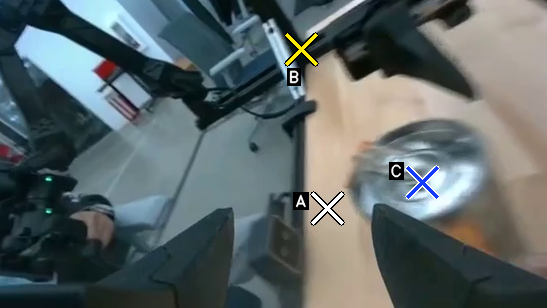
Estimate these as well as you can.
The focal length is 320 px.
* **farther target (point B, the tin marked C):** point B
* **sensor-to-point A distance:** 33 centimeters
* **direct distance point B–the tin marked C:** 49 centimeters
